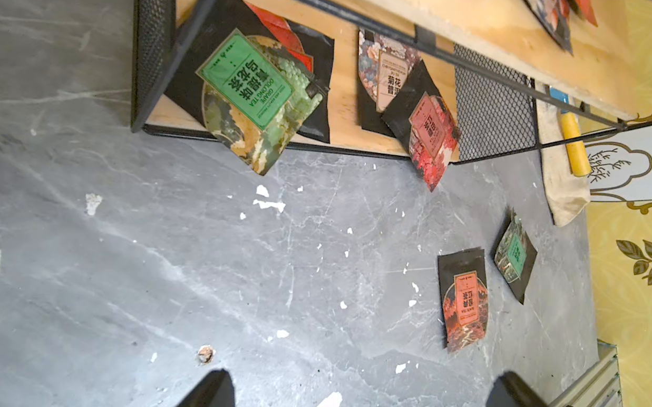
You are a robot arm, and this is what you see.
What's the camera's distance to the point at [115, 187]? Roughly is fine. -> 21 centimetres
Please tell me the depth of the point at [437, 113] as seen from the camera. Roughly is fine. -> 33 centimetres
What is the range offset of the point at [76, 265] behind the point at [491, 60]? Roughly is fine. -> 5 centimetres
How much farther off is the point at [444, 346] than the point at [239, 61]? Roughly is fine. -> 13 centimetres
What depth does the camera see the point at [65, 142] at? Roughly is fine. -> 20 centimetres
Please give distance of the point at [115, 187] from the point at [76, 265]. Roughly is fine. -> 4 centimetres
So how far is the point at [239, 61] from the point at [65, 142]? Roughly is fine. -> 10 centimetres
